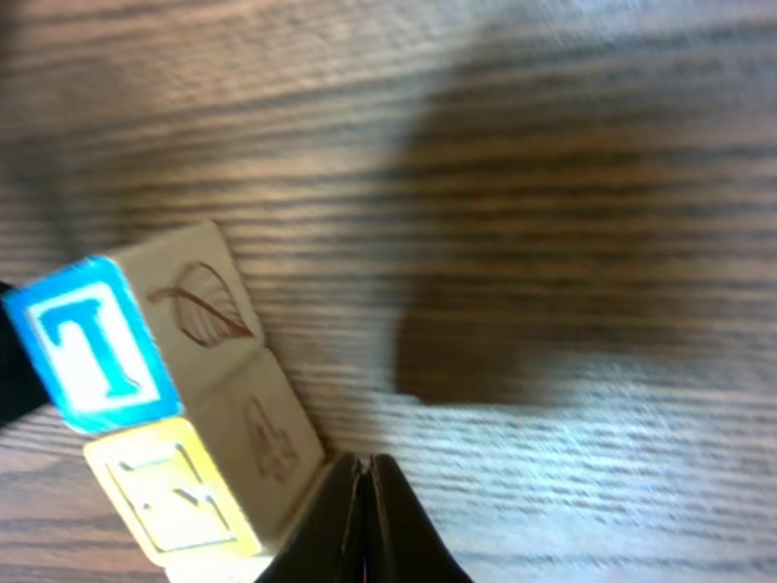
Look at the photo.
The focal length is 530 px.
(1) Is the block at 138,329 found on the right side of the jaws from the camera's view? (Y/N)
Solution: N.
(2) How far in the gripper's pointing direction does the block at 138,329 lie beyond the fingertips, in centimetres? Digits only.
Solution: 0.6
